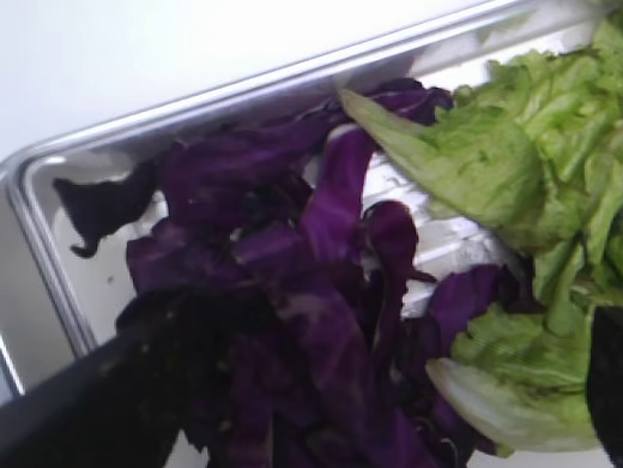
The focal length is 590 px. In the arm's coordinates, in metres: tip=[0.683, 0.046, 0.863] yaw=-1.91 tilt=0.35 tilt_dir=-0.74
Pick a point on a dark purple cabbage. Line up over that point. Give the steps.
Dark purple cabbage: pixel (300, 349)
Where the gripper would land: (363, 305)
Gap right in the picture: about -0.018 m
Gap up in the picture: about -0.009 m
Picture right, in the arm's axes = (cos(yaw), sin(yaw)) = (cos(-1.91), sin(-1.91)) = (-0.333, -0.943)
Picture up, in the arm's axes = (-sin(yaw), cos(yaw)) = (0.943, -0.333)
Move = gap right * picture right + gap up * picture up = -0.018 * (-0.333, -0.943) + (-0.009) * (0.943, -0.333) = (-0.002, 0.020) m
Target = tip + move = (0.683, 0.046) + (-0.002, 0.020) = (0.681, 0.066) m
Length of the move = sqrt((-0.002)^2 + 0.020^2) = 0.02010 m
Lined up before the move (within 0.02 m)? 0.02010 >= 0.02, so no
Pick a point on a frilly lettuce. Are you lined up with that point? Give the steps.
Frilly lettuce: pixel (600, 205)
Where the gripper would land: (363, 305)
Gap right in the picture: about 0.066 m
Gap up in the picture: about 0.027 m
Picture right, in the arm's axes = (cos(yaw), sin(yaw)) = (cos(-1.91), sin(-1.91)) = (-0.333, -0.943)
Picture up, in the arm's axes = (-sin(yaw), cos(yaw)) = (0.943, -0.333)
Move = gap right * picture right + gap up * picture up = 0.066 * (-0.333, -0.943) + 0.027 * (0.943, -0.333) = (0.003, -0.071) m
Target = tip + move = (0.683, 0.046) + (0.003, -0.071) = (0.686, -0.025) m
Length of the move = sqrt(0.003^2 + (-0.071)^2) = 0.071 m
Lined up (within 0.02 m)? 0.071 >= 0.02, so no
